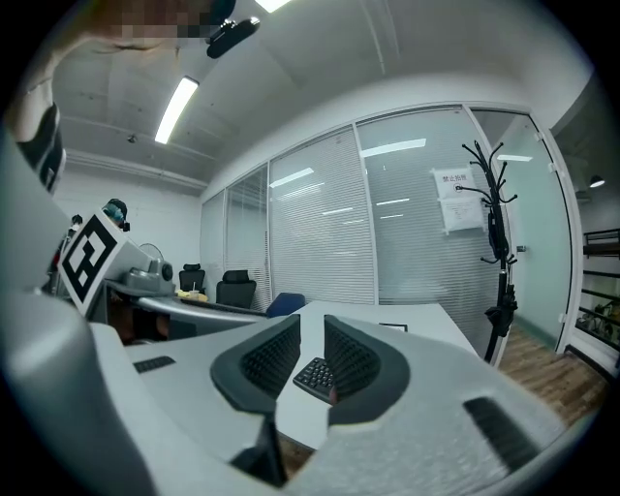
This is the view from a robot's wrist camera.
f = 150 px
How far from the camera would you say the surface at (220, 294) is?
About 1.51 m
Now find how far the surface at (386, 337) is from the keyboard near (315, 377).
About 0.46 m
